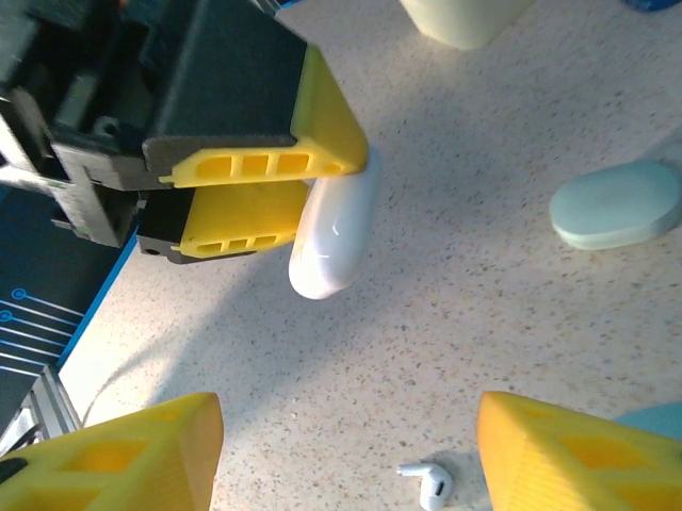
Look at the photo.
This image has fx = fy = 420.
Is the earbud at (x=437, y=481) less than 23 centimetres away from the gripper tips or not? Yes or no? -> Yes.
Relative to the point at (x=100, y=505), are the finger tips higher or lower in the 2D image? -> Higher.
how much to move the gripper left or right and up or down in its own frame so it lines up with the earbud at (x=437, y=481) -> Right 4.8 centimetres, down 12.8 centimetres.
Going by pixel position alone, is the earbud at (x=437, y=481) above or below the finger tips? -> Below.
